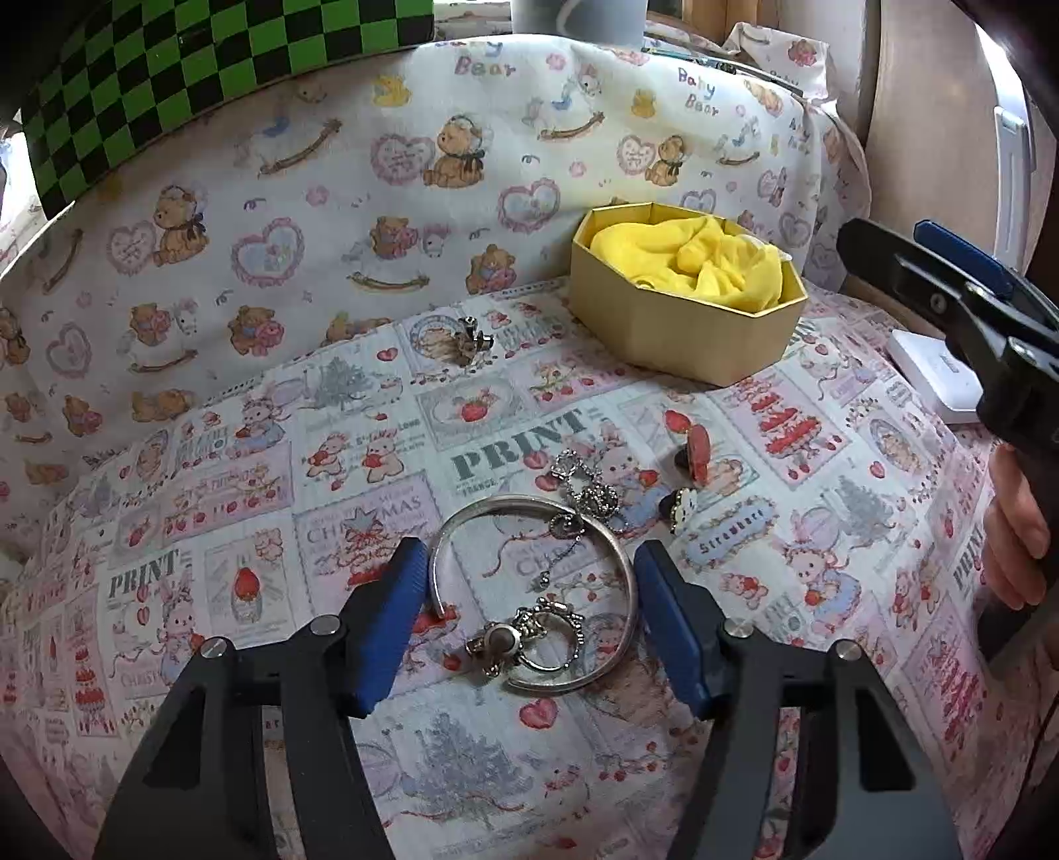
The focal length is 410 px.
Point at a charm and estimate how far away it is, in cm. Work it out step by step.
Pixel: (472, 341)
Edges: (460, 318), (480, 353)
Apparent span = √((480 - 460)² + (353 - 318)²) = 40 px
True span ≈ 1.9 cm
Depth = focal length × true span / apparent span = 410 × 1.9 / 40 = 19.5 cm
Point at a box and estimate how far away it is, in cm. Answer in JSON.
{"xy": [715, 344], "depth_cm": 15.3}
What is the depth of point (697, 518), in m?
0.128
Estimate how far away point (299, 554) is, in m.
0.120
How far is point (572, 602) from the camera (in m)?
0.114
